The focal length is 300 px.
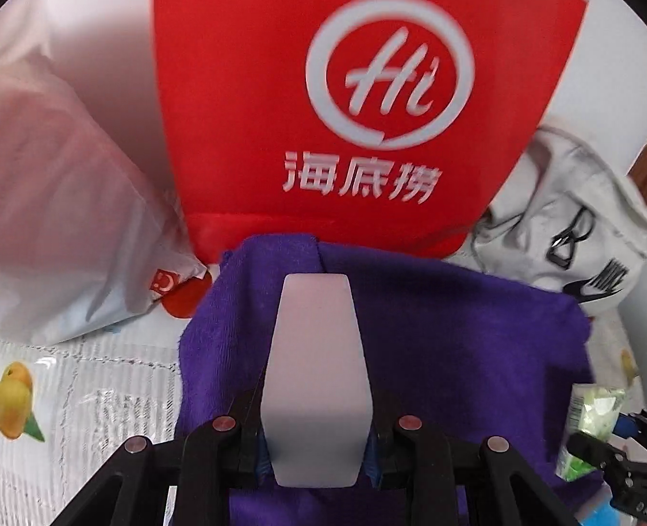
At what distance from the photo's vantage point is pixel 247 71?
11.1cm

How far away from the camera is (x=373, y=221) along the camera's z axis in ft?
0.66

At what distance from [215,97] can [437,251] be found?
203mm

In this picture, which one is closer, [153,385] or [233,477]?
[233,477]

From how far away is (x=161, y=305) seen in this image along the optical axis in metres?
0.19

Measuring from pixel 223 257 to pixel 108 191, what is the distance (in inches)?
3.89

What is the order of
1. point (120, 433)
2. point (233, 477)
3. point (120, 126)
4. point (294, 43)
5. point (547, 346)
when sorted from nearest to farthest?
1. point (233, 477)
2. point (294, 43)
3. point (120, 433)
4. point (120, 126)
5. point (547, 346)

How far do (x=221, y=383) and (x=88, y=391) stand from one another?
0.11 m

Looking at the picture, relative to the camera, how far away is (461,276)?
0.22m

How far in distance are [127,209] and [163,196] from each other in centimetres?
4.0

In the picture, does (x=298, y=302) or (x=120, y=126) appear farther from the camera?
(x=120, y=126)

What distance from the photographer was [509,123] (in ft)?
0.46

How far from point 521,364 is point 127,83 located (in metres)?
0.40

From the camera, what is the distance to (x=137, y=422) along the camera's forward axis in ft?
0.45

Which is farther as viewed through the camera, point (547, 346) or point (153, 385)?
point (547, 346)

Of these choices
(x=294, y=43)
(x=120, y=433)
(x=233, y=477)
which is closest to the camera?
(x=233, y=477)

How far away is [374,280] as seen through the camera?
0.709 ft

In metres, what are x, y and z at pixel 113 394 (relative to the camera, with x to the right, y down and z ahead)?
(-0.139, 0.083, 0.144)

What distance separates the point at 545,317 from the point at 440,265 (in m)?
0.14

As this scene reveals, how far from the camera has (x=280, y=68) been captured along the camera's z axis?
0.368 feet

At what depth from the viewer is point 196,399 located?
0.13 meters

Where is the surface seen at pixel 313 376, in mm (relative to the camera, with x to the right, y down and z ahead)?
(-3, 32, 80)

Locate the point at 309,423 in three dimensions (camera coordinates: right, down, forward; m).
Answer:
(-0.003, 0.042, 0.070)
